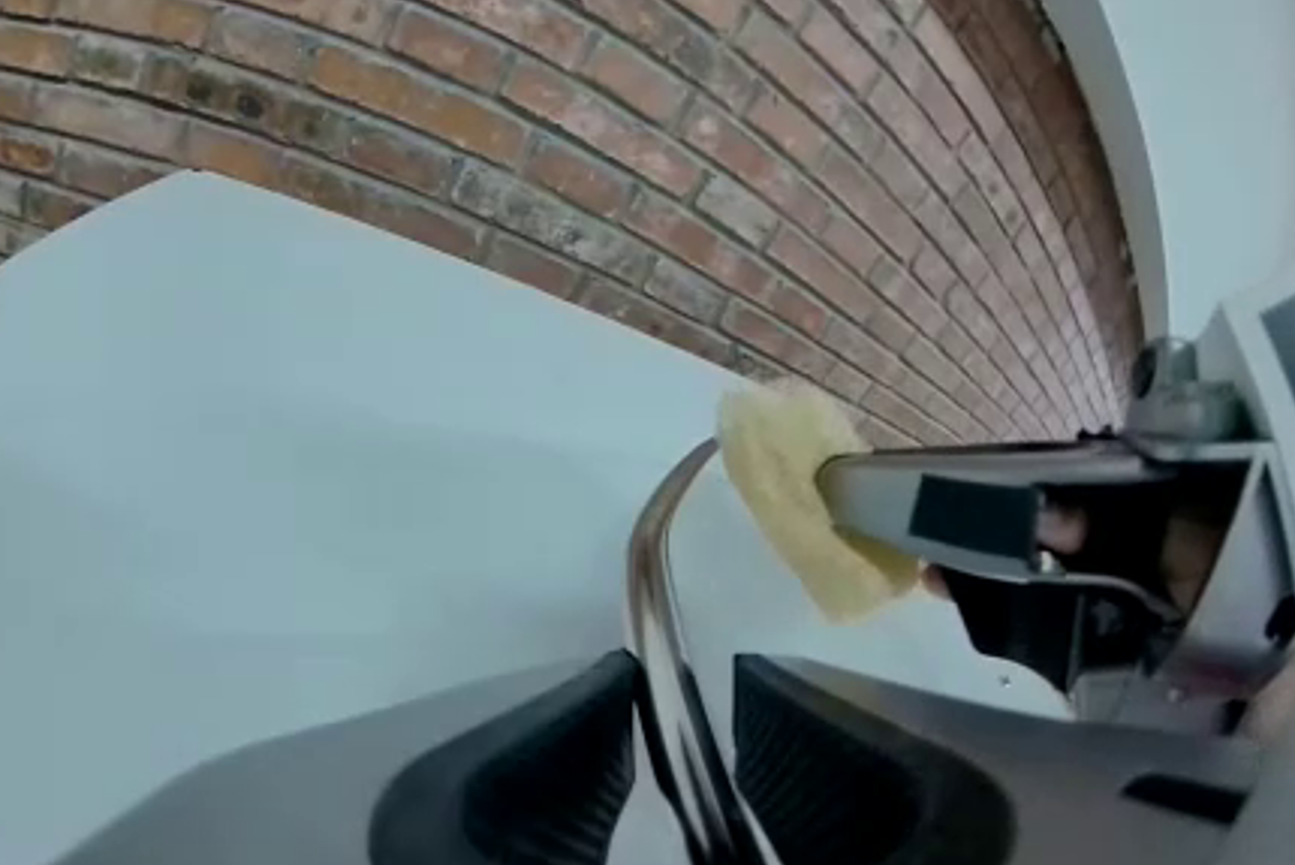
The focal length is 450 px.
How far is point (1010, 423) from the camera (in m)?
1.107
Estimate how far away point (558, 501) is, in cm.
22.2
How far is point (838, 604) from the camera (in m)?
0.160
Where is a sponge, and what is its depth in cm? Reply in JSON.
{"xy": [778, 432], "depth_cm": 18.0}
